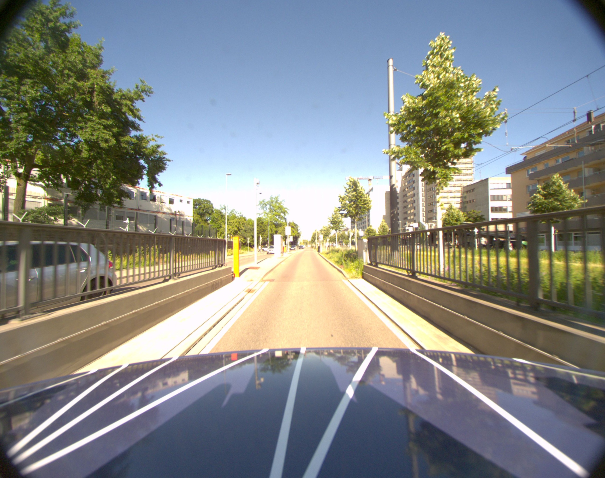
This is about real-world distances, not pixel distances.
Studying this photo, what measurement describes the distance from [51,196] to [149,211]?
328 inches

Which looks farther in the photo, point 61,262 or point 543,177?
point 543,177

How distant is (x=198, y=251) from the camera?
230 inches

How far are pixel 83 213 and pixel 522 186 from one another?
62.8 metres

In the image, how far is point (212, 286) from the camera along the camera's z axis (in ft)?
20.8

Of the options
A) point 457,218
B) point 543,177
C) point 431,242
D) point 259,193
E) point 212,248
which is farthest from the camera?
point 543,177

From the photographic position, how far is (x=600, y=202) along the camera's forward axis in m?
26.0

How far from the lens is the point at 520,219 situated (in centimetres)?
3728

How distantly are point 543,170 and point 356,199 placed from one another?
121 feet

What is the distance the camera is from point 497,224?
2410 inches

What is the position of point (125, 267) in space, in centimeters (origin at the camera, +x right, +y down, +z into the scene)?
(-295, 44, 352)

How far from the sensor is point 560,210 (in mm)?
14740

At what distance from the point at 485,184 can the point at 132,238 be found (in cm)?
8645

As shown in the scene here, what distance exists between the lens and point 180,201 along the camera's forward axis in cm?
3075

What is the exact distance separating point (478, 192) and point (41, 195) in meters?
94.4

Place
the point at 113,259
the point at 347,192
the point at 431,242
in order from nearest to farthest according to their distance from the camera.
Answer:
the point at 113,259 → the point at 431,242 → the point at 347,192

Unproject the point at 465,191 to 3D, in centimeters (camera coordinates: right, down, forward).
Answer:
(5643, -1752, 7393)

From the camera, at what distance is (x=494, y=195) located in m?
64.0

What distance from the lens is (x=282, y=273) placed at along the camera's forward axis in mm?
10936

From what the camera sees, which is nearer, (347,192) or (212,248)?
(212,248)

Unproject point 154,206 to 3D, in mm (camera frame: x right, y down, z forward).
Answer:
(-19516, -4533, 27876)

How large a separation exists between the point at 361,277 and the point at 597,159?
40169 millimetres

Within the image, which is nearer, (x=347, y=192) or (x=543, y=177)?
(x=347, y=192)
